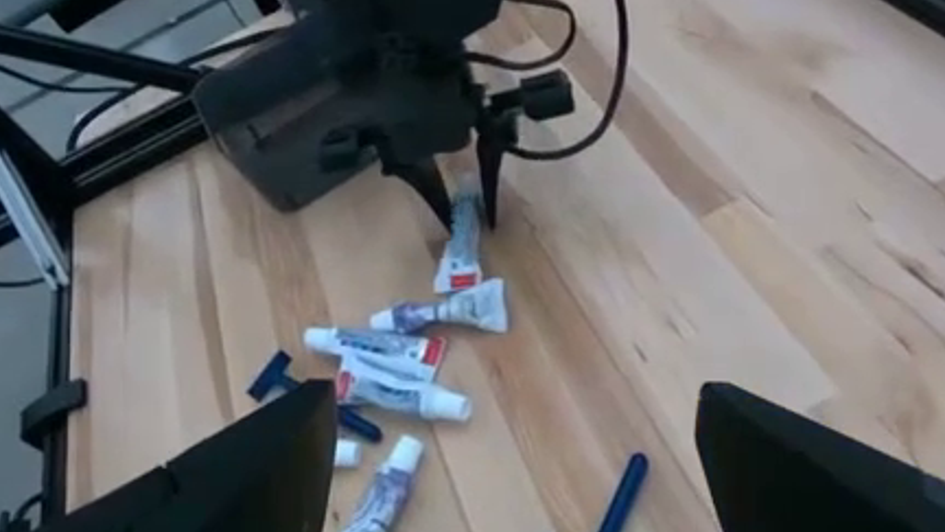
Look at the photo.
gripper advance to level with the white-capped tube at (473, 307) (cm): 35.0
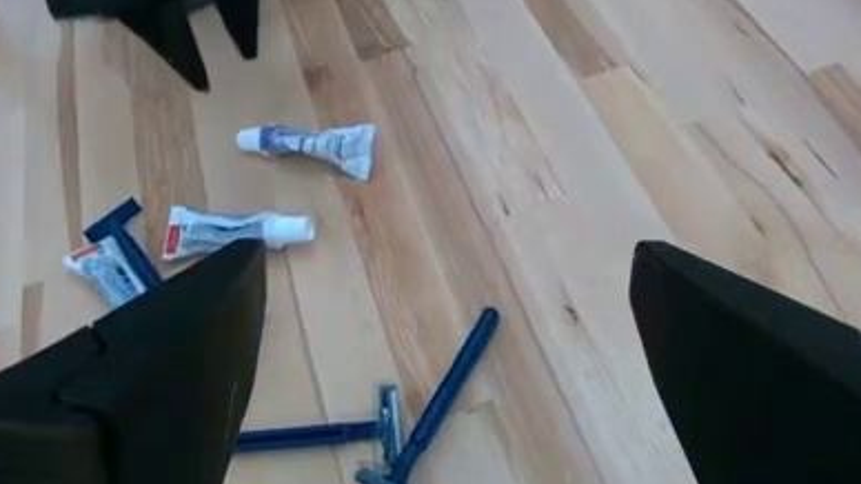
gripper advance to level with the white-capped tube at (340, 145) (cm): 35.0
